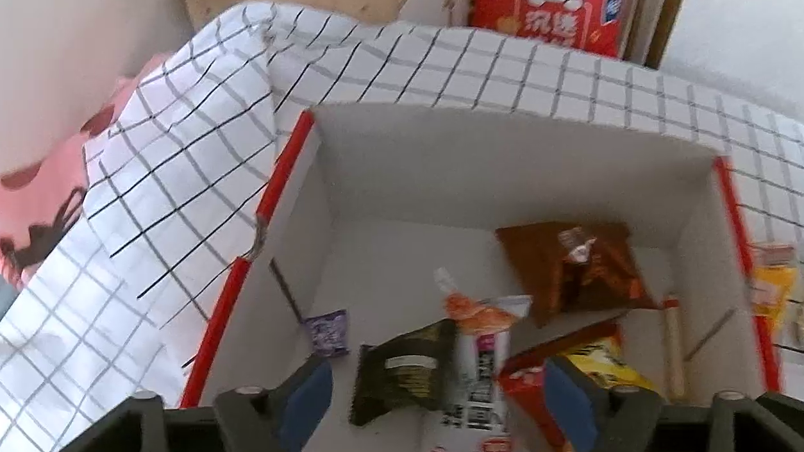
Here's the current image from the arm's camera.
**Question:** Set the gripper width for the black packet: how wide is it? Tell me briefly.
**Answer:** I'd put it at 0.041 meters.

**Question:** From the camera, how far is the cardboard box? Tell me briefly.
**Answer:** About 0.297 meters from the camera.

**Question:** whats closer to the camera the small purple sweet or the white pouch
Tell me briefly.
**Answer:** The white pouch is closer to the camera.

**Question:** From where this photo was taken, how far away is the black packet? Tell me briefly.
**Answer:** It's 0.254 meters away.

